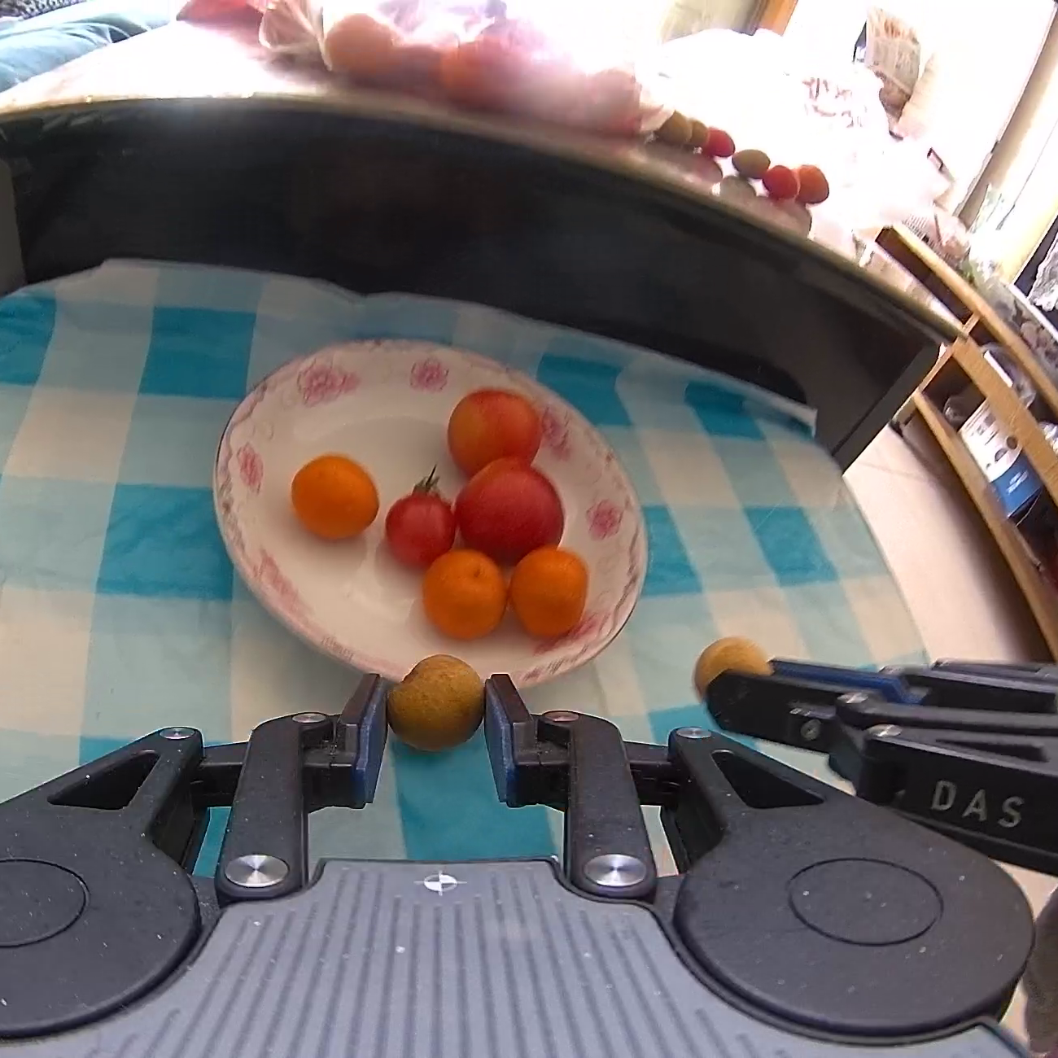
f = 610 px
If the camera rolled a half turn around its lens axis, which side of the image would the blue checked cloth @ (35, 522) be on, left or right? Answer: right
Switching sharp focus from the small brown round fruit @ (435, 692) to the cherry tomato @ (419, 527), should the focus distance move nearer or farther? Answer: farther
